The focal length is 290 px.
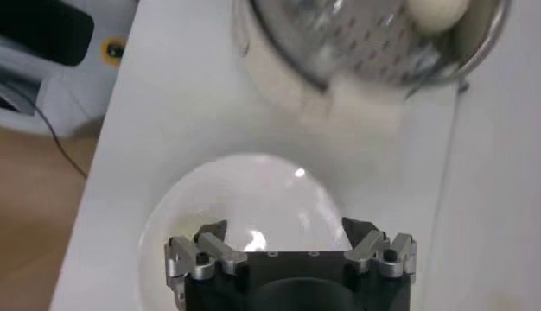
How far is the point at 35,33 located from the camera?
0.783 m

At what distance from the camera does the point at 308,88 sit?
1.055ft

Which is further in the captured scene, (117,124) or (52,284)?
(52,284)

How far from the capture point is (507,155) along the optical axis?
1.920 ft

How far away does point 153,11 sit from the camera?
0.417 meters

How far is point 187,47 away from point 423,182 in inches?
18.60

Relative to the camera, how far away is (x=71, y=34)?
826 mm

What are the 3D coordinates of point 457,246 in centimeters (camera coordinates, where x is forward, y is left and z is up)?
(54.5, -36.6, -17.8)

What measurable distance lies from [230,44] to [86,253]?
36.2 cm

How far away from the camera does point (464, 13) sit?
0.341 m

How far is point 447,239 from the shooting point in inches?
21.19

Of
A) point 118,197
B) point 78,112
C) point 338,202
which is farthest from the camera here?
point 78,112

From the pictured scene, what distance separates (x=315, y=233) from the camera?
45.9cm

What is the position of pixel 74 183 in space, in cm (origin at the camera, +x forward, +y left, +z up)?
(102.4, 70.6, -10.2)

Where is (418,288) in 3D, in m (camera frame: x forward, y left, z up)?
(0.519, -0.276, -0.247)

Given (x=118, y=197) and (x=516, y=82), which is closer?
(x=118, y=197)

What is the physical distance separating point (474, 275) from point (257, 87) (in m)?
0.558

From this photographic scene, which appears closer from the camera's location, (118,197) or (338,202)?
(118,197)

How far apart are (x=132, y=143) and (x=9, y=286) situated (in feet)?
3.313

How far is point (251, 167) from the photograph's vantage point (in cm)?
42.4

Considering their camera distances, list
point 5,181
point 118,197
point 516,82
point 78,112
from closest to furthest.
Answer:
point 118,197
point 516,82
point 78,112
point 5,181

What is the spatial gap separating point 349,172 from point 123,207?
357 millimetres

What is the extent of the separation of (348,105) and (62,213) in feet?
3.726
